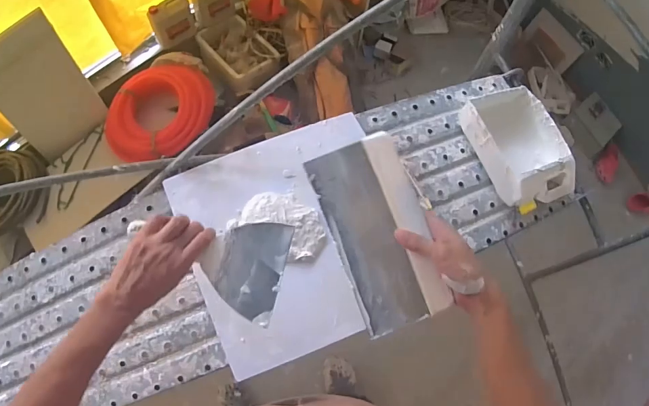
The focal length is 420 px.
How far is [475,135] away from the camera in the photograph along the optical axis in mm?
864

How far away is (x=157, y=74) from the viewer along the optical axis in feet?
4.824

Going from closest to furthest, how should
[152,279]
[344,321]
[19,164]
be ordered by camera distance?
[152,279]
[344,321]
[19,164]

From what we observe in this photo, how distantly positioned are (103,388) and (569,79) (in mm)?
2466

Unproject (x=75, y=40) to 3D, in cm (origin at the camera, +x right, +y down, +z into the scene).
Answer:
(-91.6, -67.6, 131.3)

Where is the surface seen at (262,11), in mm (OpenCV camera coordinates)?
(-228, -812, 1599)

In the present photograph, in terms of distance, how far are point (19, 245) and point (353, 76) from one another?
1.682m

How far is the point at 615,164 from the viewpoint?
1.789 meters

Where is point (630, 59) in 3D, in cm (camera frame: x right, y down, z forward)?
(147.8, -75.9, 151.9)

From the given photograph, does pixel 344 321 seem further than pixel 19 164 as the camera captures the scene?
No

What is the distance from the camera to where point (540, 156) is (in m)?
0.886

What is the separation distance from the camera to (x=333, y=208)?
546 mm

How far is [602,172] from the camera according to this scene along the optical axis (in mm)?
1776

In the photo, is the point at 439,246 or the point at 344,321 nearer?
the point at 439,246

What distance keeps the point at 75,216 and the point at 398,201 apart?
1421 millimetres

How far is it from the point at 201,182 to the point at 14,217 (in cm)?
116.5

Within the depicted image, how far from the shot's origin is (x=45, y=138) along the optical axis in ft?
4.681

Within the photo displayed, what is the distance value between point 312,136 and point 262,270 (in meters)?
0.397

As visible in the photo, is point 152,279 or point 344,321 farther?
point 344,321

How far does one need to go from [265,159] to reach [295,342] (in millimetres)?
362

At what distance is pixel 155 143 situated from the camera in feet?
4.635

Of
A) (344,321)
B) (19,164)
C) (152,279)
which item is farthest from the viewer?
(19,164)

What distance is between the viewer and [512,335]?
0.466 meters
